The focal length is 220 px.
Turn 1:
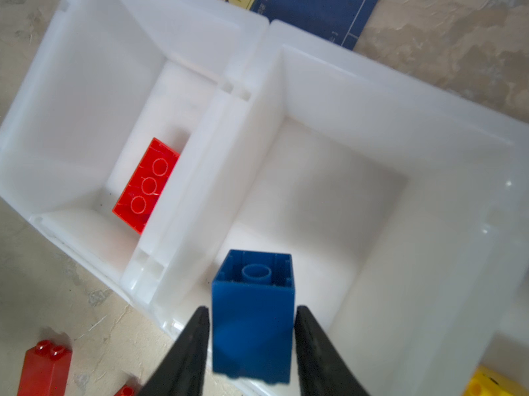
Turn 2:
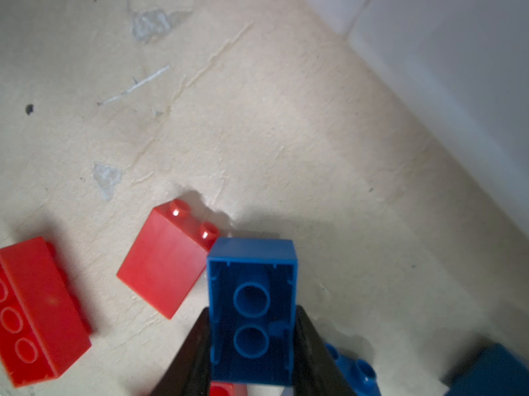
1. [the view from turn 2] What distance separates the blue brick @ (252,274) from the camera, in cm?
I'd say 8.5 centimetres.
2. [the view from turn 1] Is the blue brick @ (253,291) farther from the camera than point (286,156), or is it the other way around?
Point (286,156), by depth.
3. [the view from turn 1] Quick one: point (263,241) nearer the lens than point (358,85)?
No
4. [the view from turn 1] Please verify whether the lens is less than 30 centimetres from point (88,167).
Yes
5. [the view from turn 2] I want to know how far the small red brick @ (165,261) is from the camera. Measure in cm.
Somewhere near 9.5 centimetres.
